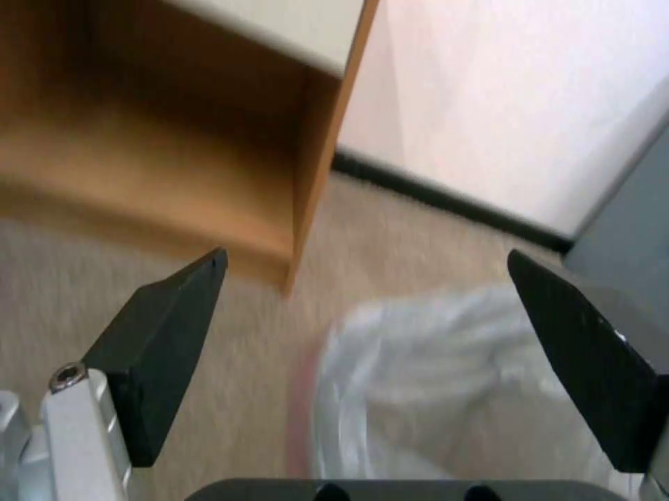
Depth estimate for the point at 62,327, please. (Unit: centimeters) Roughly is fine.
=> I'd say 39 cm.
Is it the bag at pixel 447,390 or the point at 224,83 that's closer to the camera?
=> The bag at pixel 447,390 is closest.
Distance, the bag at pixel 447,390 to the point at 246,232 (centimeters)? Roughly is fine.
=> About 36 cm, straight-line.
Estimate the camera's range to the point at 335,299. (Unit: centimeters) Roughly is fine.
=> Somewhere near 57 cm.
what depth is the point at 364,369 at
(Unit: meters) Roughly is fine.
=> Around 0.50 m.
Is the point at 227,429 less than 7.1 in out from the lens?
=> no
